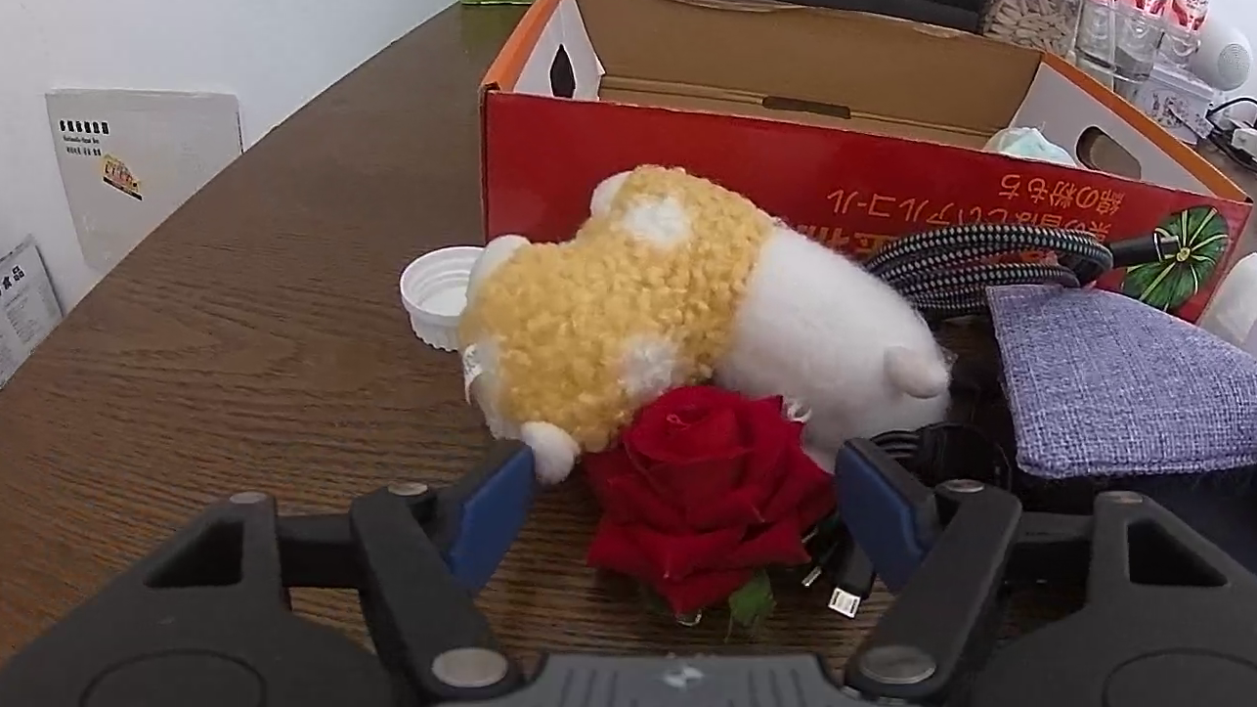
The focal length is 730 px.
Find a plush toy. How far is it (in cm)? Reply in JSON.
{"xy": [678, 284], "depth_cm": 19.2}
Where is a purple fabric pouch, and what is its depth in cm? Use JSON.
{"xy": [1118, 389], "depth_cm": 16.2}
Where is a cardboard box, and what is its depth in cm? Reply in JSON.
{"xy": [912, 98], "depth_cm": 47.5}
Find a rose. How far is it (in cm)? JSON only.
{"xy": [711, 491], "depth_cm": 15.2}
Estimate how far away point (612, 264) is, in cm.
18.8
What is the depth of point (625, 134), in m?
0.240
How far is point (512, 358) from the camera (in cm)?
16.8
